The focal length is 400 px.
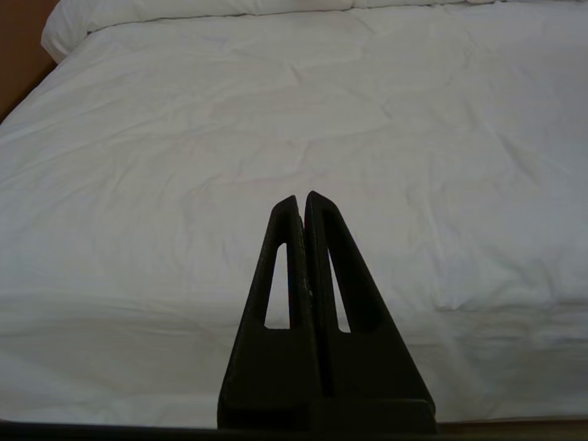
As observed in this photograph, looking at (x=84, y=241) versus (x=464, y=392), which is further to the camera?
(x=464, y=392)

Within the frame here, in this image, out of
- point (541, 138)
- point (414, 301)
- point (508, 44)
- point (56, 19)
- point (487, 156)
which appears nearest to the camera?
point (414, 301)

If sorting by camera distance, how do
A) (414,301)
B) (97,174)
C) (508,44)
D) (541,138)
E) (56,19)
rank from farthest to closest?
1. (56,19)
2. (508,44)
3. (541,138)
4. (97,174)
5. (414,301)

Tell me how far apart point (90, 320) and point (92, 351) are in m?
0.064

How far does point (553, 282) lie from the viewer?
44.6 cm

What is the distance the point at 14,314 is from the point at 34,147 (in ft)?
0.938

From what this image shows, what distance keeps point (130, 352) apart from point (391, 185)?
0.395m

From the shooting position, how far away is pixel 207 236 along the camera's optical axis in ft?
1.517

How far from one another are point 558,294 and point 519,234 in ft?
0.247

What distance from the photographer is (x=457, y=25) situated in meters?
1.019

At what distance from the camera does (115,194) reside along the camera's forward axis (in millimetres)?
509

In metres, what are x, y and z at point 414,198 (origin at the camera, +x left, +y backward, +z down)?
(-0.152, -0.515, -0.029)

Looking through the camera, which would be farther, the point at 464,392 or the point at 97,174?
the point at 97,174

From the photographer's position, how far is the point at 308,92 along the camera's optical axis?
735 millimetres

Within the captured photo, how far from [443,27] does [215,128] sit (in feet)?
2.307

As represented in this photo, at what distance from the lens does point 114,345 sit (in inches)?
18.34

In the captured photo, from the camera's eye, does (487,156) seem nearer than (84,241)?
No

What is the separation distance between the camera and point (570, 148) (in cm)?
60.8

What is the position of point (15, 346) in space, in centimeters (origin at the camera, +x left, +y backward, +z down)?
(33.9, -45.4, 15.4)

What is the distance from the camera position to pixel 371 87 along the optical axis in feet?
2.478

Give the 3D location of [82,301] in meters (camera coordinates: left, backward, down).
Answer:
(0.234, -0.422, 0.089)

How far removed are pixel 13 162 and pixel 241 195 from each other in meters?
0.356

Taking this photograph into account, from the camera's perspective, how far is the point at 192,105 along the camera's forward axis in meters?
0.687
